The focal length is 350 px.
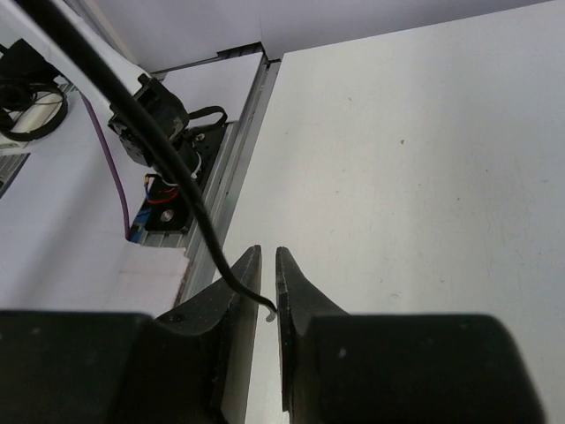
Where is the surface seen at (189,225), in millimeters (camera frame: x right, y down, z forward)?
(-125, 11, 464)

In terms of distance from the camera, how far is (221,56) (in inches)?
27.67

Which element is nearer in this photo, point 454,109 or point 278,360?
point 278,360

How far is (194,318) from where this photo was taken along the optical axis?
0.244 feet

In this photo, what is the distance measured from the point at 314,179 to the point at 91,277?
33.2 centimetres

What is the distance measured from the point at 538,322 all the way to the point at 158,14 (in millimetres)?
745

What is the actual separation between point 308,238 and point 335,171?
10.0 centimetres

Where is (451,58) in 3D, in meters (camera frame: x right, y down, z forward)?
(0.238, -0.223, 0.482)

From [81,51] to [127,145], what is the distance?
0.42 meters

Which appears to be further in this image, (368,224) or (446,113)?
(446,113)

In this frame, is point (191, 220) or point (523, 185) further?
point (191, 220)

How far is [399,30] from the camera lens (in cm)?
58.5

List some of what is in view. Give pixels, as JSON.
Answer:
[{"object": "black cord", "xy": [168, 168]}]

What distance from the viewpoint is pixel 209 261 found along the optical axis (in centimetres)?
43.2

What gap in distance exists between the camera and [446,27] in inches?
20.68

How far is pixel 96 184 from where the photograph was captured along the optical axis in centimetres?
59.7

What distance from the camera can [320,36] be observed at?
0.62m

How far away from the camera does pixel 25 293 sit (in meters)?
0.50
